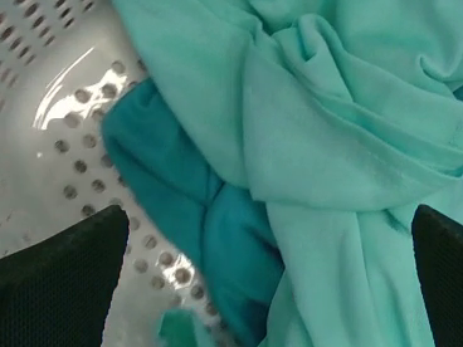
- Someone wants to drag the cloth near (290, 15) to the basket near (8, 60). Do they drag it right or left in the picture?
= left
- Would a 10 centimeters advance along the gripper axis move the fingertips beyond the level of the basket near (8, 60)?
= yes
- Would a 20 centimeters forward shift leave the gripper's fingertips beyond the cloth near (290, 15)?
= yes
